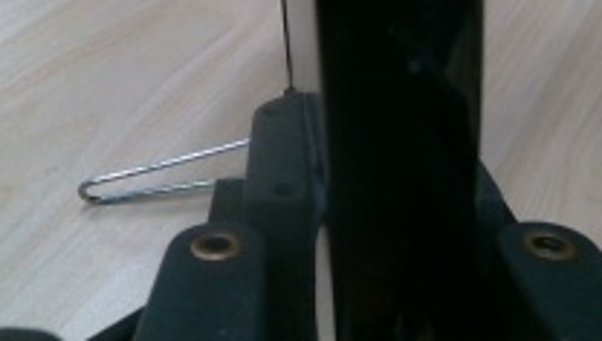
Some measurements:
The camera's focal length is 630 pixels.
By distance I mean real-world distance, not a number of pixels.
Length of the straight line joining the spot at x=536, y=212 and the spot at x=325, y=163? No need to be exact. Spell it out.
one hundred ninety-four millimetres
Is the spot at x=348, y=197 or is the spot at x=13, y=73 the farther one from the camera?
the spot at x=13, y=73
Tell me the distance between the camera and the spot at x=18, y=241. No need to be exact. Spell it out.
two hundred millimetres
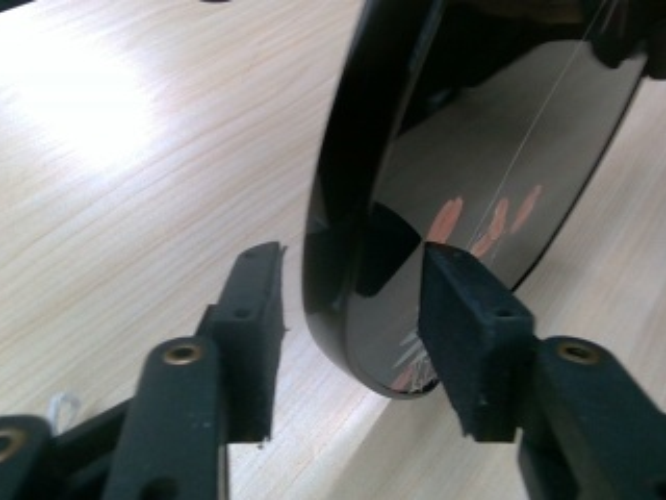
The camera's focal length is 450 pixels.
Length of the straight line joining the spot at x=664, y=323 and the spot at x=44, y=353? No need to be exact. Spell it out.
two hundred ninety-eight millimetres
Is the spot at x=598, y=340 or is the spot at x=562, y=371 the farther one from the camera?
the spot at x=598, y=340
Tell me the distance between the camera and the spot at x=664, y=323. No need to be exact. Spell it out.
two hundred thirty-five millimetres
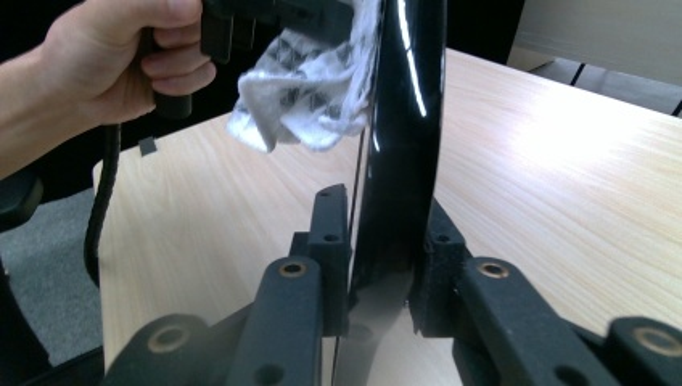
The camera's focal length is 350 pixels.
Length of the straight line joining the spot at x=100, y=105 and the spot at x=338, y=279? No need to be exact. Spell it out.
two hundred twenty-five millimetres
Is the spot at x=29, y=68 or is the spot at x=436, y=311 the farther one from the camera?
the spot at x=29, y=68
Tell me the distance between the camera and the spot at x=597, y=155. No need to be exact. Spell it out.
three hundred fifty-seven millimetres
